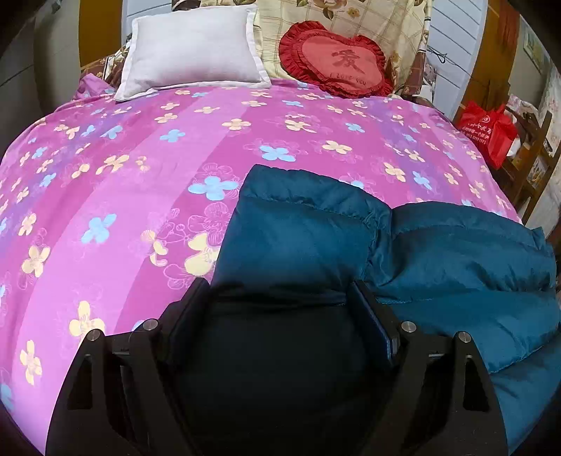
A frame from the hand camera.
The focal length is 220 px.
<question>does the red heart-shaped cushion at x=336, y=60 sit closer to the lens than the spot at pixel x=294, y=153 does
Return a boolean.</question>
<answer>false</answer>
<question>How far does the teal padded jacket at x=302, y=230 lie from the point of view of this shot?</question>
<answer>13.8 centimetres</answer>
<question>Measured from the camera, is the bed at x=123, y=176 farther than the spot at pixel x=123, y=223? Return a boolean.</question>
<answer>true</answer>
<question>Say whether the spot at pixel x=350, y=359 is located less than 3.8 centimetres from the camera that shot this. Return a boolean.</question>
<answer>false</answer>
<question>Looking at this photo, what's the depth of the spot at pixel x=351, y=57?</question>
<answer>58.1 centimetres</answer>
<question>quick check: the spot at pixel x=228, y=354 or the spot at pixel x=153, y=155 closer to cam?</question>
<answer>the spot at pixel x=228, y=354</answer>
<question>What is the true 3D distance from the teal padded jacket at x=302, y=230 to the spot at pixel x=351, y=57?</question>
<answer>82.4 centimetres</answer>
<question>Work out how far the bed at x=123, y=176 is from the red heart-shaped cushion at x=336, y=60.</question>
<answer>77.2 centimetres</answer>
